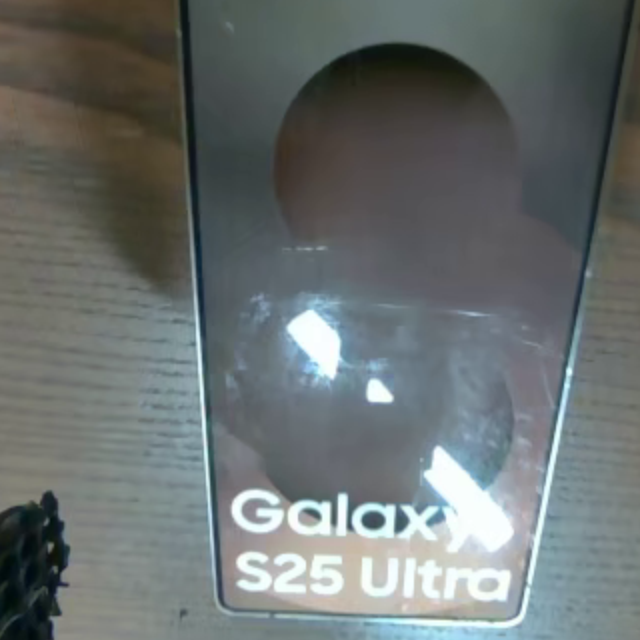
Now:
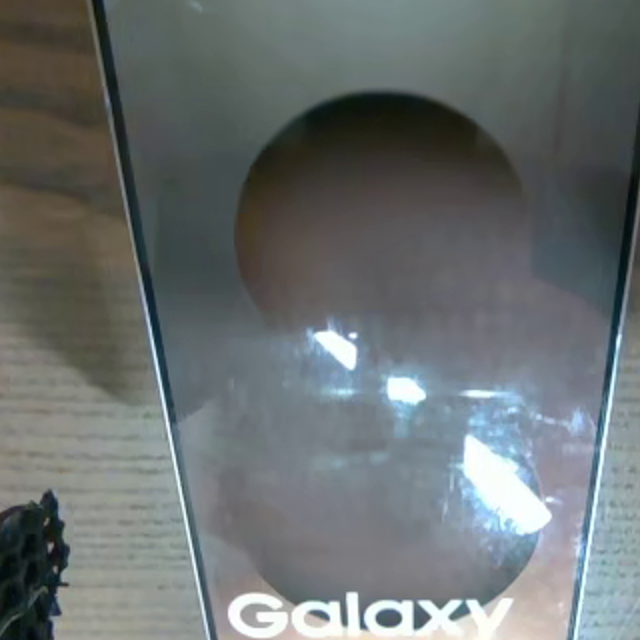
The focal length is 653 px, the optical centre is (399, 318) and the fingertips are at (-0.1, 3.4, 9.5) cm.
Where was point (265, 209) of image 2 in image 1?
[301, 139]
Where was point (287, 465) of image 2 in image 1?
[296, 370]
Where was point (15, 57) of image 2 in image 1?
out of view
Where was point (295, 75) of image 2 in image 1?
[338, 26]
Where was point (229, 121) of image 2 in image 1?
[279, 61]
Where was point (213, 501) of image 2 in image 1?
[228, 401]
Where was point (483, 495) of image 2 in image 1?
[464, 407]
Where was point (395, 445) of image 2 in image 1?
[392, 355]
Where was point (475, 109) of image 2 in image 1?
[481, 66]
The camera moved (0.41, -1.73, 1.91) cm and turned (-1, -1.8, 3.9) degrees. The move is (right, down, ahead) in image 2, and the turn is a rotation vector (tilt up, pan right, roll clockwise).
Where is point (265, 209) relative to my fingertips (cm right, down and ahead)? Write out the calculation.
Match in image 1: (301, 139)
Lens distortion: small
With the camera's turn undone = (301, 139) rotated by (1, 1.8, -3.9) degrees = (309, 134)
Disparity in y = 134 - 209 = -75 px
Pixels from centre = 134 - 318 = -184 px
Depth = (focal length · move down - pixels from centre · move ahead) / disparity = (653 · (-1.73) - (-184) · 1.91) / (-75) = (-1129.69 - (-351.44)) / (-75) = -778.25 / (-75) = 10.4 cm
Right of the camera = (x - centre x) · depth / focal length = (265 - 399) · 10.4 / 653 = -2.1 cm
Down from the camera = (y - centre y) · depth / focal length = (209 - 318) · 10.4 / 653 = -1.7 cm
Offset = (right, down, depth) - fingertips = (-2.1, -1.7, 10.4) - (-0.1, 3.4, 9.5) = (-2.0, -5.1, 0.9) cm
Is that point where the fingertips would close? no
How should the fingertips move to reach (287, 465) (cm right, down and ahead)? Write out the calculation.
Match in image 1: (296, 370)
Lens distortion: small
With the camera's turn undone = (296, 370) rotated by (1, 1.8, -3.9) degrees = (320, 364)
Disparity in y = 364 - 465 = -101 px
Pixels from centre = 364 - 318 = 46 px
Depth = (focal length · move down - pixels from centre · move ahead) / disparity = (653 · (-1.73) - 46 · 1.91) / (-101) = (-1129.69 - 87.86) / (-101) = -1217.55 / (-101) = 12.1 cm
Right of the camera = (x - centre x) · depth / focal length = (287 - 399) · 12.1 / 653 = -2.1 cm
Down from the camera = (y - centre y) · depth / focal length = (465 - 318) · 12.1 / 653 = 2.7 cm
Offset = (right, down, depth) - fingertips = (-2.1, 2.7, 12.1) - (-0.1, 3.4, 9.5) = (-2.0, -0.7, 2.6) cm
Is that point where the fingertips would close? no
